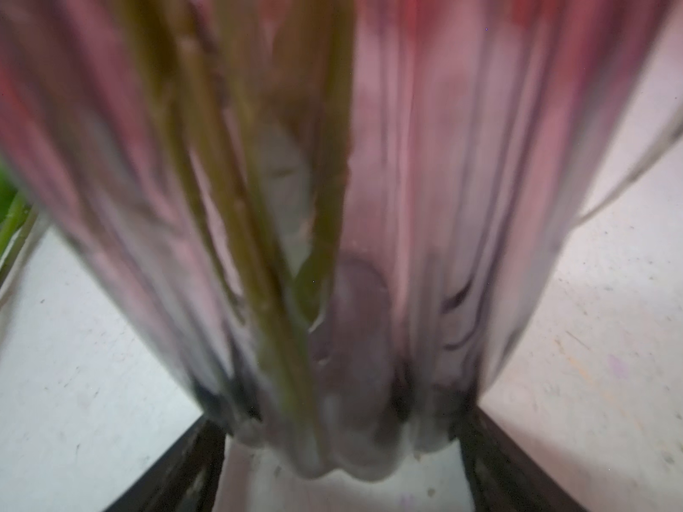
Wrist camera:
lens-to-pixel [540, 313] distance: 0.118 m
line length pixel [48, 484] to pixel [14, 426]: 0.030 m
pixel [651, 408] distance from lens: 0.097 m
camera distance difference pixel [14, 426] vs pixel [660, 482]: 0.022 m
